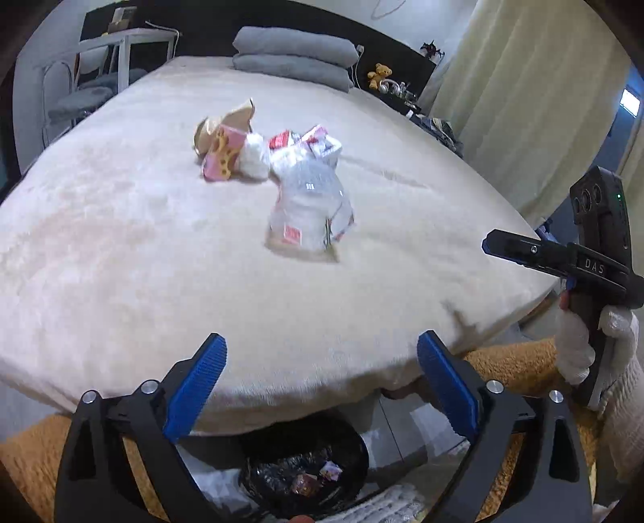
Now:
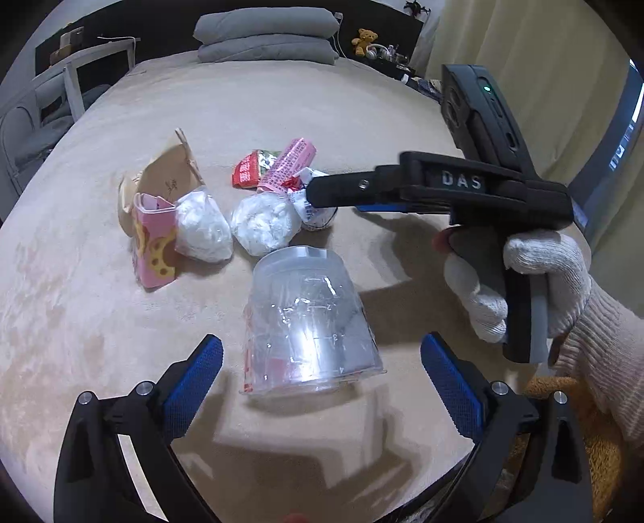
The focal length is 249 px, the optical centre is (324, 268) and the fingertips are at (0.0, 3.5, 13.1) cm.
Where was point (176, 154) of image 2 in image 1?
[247, 113]
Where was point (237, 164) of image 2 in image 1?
[273, 137]
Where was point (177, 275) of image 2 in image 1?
[229, 179]
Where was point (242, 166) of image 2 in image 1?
[277, 137]
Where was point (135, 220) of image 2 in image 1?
[219, 134]
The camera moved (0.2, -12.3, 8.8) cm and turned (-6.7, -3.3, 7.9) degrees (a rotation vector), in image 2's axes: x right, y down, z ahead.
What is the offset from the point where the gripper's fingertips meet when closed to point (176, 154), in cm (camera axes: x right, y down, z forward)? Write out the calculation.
Same point in image 1: (247, 113)
Lens distortion: too large to triangulate
Estimated depth ≈ 15.2 cm
Right of the camera ≈ -11.3 cm
Down from the camera ≈ -8.8 cm
Offset = (right, down, depth) - fingertips = (-11.3, -8.8, 15.2) - (0.0, 3.5, 13.1) = (-11.3, -12.3, 2.1) cm
Between the fingers? no
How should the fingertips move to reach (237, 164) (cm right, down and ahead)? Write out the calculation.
Same point in image 1: (273, 137)
Lens distortion: too large to triangulate
Estimated depth ≈ 23.6 cm
Right of the camera ≈ -9.2 cm
Down from the camera ≈ -11.0 cm
Offset = (right, down, depth) - fingertips = (-9.2, -11.0, 23.6) - (0.0, 3.5, 13.1) = (-9.2, -14.5, 10.5) cm
Between the fingers? no
